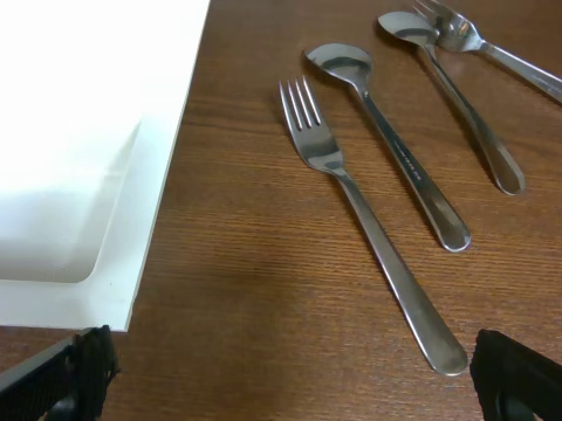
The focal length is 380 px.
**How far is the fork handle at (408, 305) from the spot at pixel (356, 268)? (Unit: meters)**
Looks like 0.03 meters.

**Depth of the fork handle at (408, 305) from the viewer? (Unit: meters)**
About 0.20 meters.

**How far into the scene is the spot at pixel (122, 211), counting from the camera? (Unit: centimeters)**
About 16 centimeters.

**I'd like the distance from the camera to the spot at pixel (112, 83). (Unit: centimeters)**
27 centimeters, roughly.

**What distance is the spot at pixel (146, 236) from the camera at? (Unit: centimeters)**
About 15 centimeters.

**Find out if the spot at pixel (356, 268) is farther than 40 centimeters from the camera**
no

